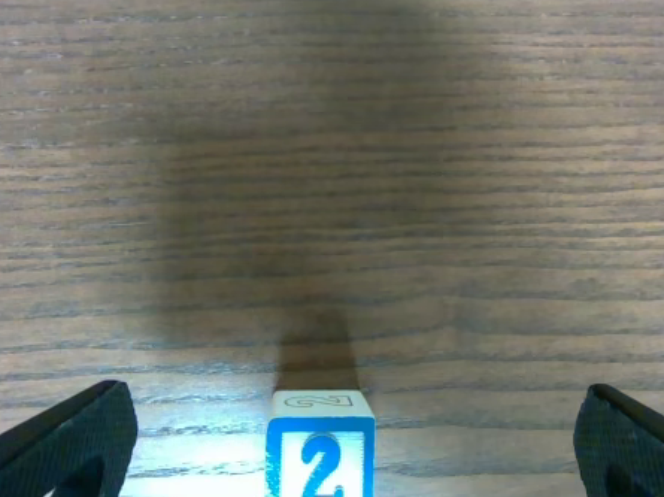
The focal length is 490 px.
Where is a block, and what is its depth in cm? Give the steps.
Position in the image: (320, 445)
Opposite edges: (266, 447), (373, 447)
Span in pixels = 373 − 266 = 107 px
True span ≈ 2.9 cm
Distance = focal length × true span ÷ span in pixels = 490 × 2.9 ÷ 107 = 13.3 cm
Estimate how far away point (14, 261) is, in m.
0.152
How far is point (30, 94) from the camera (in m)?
0.156
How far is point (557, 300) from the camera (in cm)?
17.4
